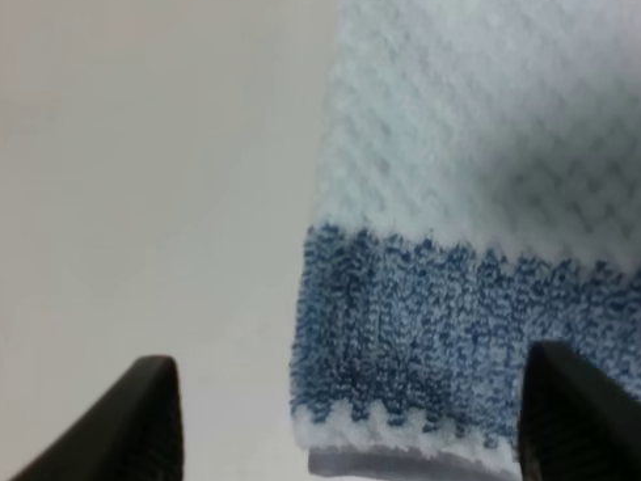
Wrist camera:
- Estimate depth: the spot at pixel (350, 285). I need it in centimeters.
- ~19.9 cm
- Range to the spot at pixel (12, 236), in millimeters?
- ~302 mm
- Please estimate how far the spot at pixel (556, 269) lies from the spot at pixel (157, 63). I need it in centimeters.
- ~15.0 cm
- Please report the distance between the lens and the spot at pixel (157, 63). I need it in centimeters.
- ~26.2 cm
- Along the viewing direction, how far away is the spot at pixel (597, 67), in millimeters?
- ~172 mm
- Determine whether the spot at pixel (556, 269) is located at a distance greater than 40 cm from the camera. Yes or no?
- no
